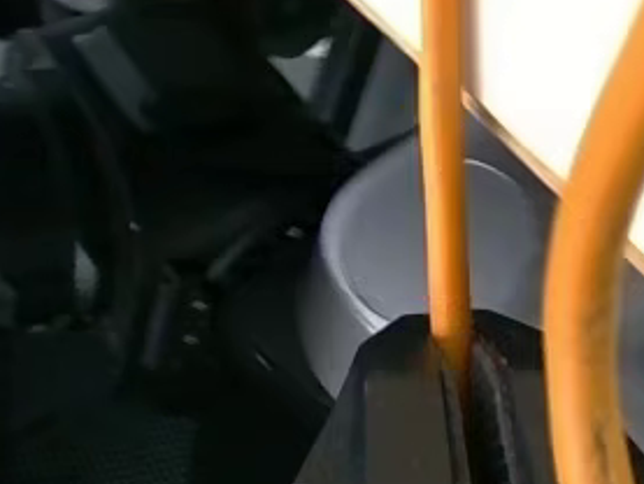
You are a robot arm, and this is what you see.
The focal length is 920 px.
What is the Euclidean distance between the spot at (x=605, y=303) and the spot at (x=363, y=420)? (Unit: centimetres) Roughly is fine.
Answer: 2
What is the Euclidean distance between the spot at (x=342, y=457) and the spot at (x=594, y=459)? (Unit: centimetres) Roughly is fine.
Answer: 2
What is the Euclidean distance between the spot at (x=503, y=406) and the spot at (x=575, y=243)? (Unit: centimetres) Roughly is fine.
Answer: 2
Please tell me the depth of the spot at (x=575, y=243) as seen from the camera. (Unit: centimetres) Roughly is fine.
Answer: 6
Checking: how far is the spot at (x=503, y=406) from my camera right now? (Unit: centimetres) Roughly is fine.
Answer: 7
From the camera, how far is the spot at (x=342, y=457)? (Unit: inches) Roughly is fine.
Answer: 3
